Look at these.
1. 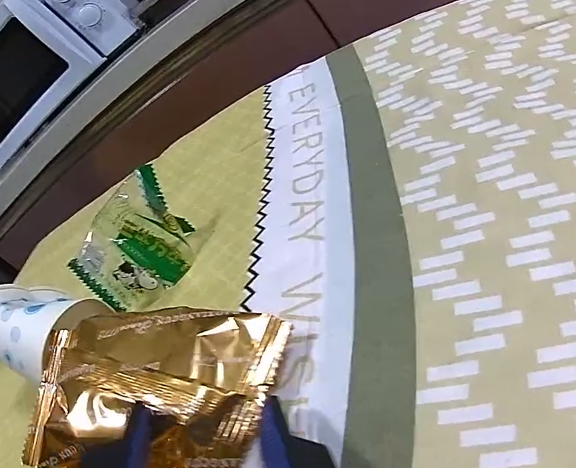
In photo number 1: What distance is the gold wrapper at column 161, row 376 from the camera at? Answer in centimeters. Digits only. 12.8
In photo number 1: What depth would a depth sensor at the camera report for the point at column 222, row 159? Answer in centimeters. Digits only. 27.9
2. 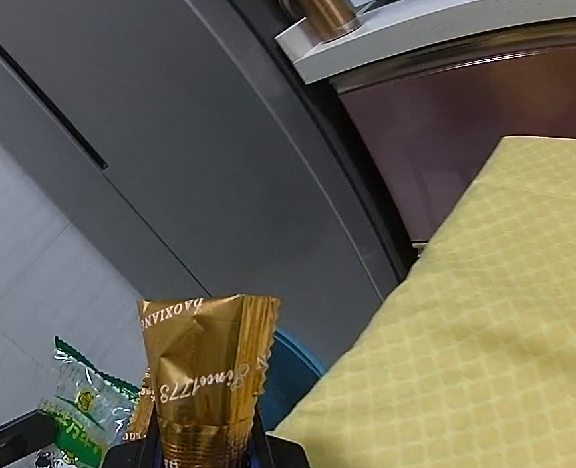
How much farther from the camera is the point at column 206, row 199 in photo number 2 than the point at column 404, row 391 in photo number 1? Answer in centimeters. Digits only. 65.3
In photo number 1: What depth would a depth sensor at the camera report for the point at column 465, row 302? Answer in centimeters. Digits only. 12.2
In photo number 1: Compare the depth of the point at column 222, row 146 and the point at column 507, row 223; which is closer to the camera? point at column 507, row 223
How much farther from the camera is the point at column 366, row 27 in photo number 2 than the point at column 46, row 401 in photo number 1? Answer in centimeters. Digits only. 40.4
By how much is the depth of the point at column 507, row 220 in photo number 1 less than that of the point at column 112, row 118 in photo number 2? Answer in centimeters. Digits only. 58.0
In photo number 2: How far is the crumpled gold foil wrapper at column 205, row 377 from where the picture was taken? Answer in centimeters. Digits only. 9.6
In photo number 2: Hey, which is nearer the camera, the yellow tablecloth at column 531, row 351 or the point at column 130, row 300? yellow tablecloth at column 531, row 351
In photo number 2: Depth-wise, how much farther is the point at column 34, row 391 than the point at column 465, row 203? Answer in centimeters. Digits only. 72.9
